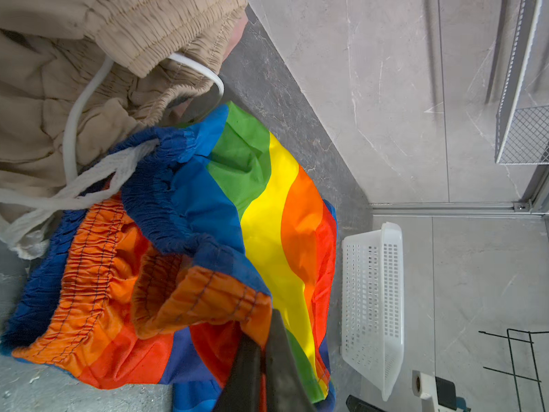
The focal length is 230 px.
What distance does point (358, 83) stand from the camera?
445mm

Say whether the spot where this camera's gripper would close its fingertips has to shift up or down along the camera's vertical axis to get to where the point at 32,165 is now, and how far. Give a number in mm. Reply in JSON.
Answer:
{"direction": "up", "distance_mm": 69}

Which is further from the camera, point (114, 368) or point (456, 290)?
point (456, 290)

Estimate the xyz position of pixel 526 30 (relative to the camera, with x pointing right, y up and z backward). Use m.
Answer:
(0.243, 0.159, -0.228)

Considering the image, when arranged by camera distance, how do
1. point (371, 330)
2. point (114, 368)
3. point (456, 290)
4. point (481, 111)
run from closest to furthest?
1. point (114, 368)
2. point (481, 111)
3. point (371, 330)
4. point (456, 290)

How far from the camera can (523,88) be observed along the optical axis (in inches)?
15.49

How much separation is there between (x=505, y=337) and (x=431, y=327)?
0.156 m

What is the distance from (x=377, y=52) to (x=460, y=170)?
419mm

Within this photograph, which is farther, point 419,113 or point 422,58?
point 419,113

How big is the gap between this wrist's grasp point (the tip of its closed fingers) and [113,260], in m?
0.132

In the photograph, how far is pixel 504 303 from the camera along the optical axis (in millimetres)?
659

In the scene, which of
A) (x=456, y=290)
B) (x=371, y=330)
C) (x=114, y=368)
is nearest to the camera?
(x=114, y=368)

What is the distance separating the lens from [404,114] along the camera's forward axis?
1.606 ft

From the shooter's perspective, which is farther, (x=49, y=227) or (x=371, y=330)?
(x=371, y=330)

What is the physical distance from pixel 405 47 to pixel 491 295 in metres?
0.684

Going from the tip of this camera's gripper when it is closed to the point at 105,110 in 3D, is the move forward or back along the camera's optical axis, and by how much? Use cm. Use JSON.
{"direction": "forward", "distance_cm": 2.6}

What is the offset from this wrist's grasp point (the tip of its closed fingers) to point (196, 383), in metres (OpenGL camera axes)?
(-0.078, -0.129, -0.152)

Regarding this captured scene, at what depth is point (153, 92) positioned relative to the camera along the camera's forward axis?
6.15 inches

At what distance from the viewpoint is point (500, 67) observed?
373 millimetres

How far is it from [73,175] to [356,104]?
0.502 metres

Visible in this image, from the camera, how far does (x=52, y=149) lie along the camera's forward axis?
0.128m

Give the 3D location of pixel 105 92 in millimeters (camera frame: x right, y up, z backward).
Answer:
(-105, 66, -136)

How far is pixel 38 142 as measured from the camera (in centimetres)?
12.6

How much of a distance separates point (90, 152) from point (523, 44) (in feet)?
1.288

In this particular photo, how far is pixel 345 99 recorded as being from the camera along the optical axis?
1.588 feet

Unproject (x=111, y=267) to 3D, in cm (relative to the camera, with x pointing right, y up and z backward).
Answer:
(-12.0, -4.2, -16.5)

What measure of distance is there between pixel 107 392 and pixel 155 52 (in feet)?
0.799
